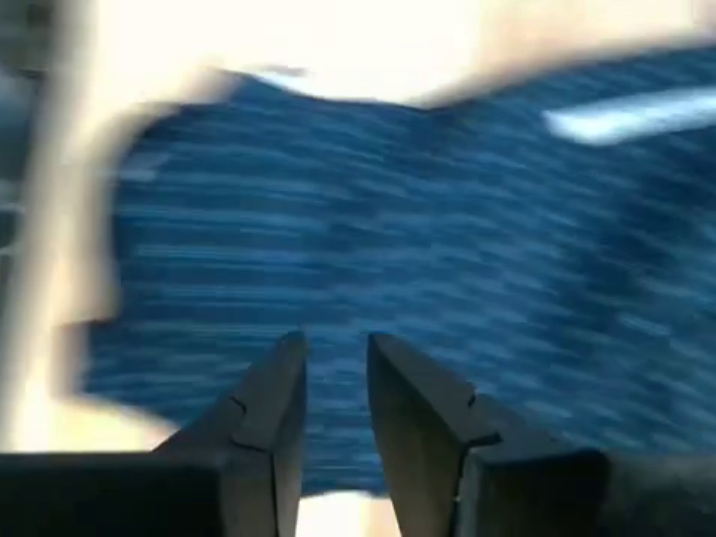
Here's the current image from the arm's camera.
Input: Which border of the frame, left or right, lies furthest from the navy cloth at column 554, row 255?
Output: left
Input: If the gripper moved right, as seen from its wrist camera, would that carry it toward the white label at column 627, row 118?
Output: yes
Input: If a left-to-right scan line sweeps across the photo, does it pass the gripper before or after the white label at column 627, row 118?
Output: before
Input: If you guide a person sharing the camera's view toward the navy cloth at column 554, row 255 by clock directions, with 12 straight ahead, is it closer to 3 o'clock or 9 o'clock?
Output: 3 o'clock
